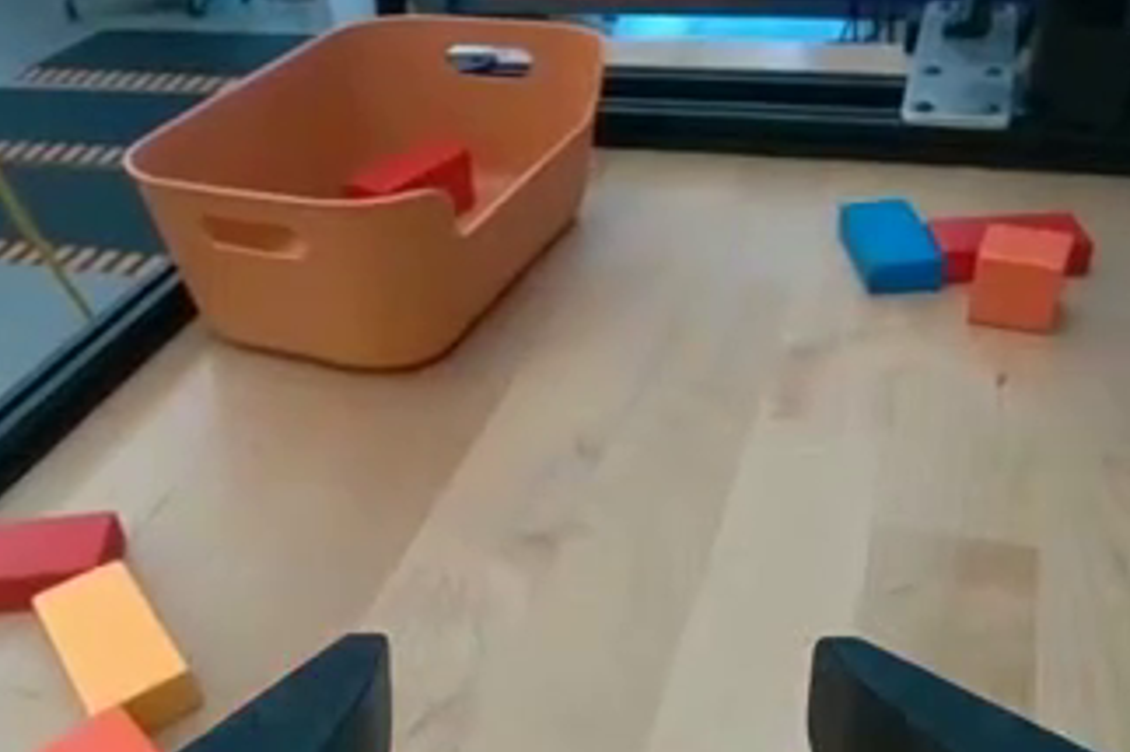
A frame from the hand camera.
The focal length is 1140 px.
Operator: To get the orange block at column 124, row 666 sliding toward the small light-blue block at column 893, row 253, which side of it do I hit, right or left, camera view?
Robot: left
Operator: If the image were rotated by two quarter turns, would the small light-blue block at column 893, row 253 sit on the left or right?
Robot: left
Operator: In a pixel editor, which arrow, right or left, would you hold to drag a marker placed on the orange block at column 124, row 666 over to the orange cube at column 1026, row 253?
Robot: right
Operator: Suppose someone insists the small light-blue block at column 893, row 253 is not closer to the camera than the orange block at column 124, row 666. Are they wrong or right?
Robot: right
